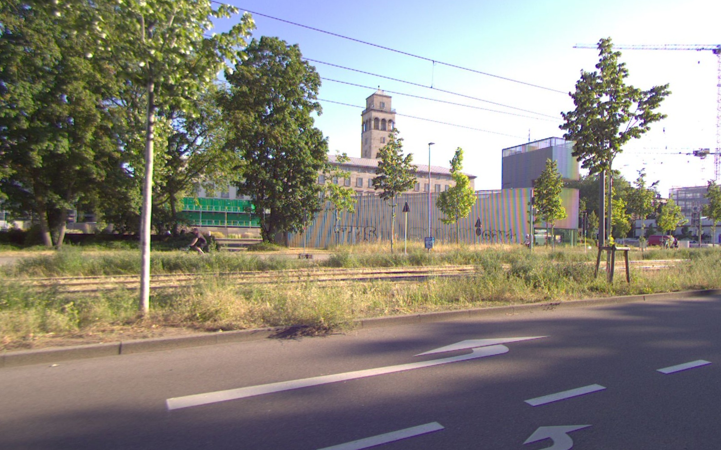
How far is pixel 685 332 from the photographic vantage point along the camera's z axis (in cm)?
616

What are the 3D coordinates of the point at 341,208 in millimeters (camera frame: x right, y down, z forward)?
(-1746, -1552, 43078)

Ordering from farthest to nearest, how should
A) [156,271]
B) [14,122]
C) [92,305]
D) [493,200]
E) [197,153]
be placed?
[493,200] → [197,153] → [14,122] → [156,271] → [92,305]

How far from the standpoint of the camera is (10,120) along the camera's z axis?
87.7 ft

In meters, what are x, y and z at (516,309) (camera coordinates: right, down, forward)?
(2.73, 1.42, 7.60)

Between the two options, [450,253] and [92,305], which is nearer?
[92,305]

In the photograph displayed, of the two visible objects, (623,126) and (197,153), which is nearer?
(623,126)

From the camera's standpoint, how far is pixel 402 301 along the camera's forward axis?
297 inches

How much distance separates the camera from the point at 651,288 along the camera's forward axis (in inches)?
382

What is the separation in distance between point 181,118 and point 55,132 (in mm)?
22652

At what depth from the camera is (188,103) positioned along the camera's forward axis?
6.37 meters

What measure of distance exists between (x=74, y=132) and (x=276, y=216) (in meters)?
15.6

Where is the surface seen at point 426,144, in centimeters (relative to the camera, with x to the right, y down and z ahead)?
(557, -642, 3691)

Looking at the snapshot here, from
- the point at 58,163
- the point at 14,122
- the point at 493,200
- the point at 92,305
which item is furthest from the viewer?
the point at 493,200

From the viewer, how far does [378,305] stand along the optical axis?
24.0 ft

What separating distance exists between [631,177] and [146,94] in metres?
32.6

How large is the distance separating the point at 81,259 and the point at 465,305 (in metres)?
11.2

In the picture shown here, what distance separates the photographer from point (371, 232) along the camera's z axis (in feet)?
145

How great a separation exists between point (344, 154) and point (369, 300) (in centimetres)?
2817

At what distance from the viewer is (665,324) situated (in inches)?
261

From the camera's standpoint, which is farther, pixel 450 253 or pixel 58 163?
pixel 58 163

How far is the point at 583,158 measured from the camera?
11.3 meters

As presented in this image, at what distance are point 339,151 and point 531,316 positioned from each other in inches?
1134
